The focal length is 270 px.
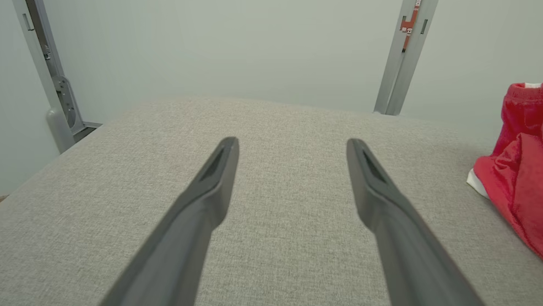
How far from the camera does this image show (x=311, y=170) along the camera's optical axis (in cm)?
31.1

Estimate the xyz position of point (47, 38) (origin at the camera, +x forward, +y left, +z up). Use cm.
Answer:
(78.5, 67.7, 34.6)

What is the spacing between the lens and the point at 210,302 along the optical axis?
0.201 metres

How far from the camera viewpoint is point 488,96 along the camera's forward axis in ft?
2.238

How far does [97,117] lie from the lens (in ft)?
3.079

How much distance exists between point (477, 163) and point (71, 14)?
1.006 meters

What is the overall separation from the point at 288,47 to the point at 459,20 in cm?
42.0

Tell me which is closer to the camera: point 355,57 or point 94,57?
point 355,57

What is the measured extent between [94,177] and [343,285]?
10.90 inches

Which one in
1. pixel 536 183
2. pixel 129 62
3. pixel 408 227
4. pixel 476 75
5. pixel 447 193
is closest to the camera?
pixel 408 227

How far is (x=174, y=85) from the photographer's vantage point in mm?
819

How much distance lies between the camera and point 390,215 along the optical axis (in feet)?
0.240

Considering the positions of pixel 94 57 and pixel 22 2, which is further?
pixel 94 57

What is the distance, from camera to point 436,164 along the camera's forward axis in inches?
13.02

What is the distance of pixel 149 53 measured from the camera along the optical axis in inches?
30.34

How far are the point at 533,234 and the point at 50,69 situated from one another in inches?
46.79

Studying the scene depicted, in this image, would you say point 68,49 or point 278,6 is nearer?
point 278,6

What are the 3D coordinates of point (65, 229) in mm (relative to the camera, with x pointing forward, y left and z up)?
(246, 184, -68)

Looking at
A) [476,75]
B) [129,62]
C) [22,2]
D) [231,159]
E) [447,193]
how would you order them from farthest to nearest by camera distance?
[129,62]
[476,75]
[22,2]
[447,193]
[231,159]

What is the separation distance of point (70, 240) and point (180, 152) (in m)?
0.140

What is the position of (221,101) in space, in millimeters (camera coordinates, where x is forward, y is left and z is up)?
(474, 87, 92)

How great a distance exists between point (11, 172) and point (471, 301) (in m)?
0.812

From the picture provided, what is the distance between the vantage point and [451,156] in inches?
13.72
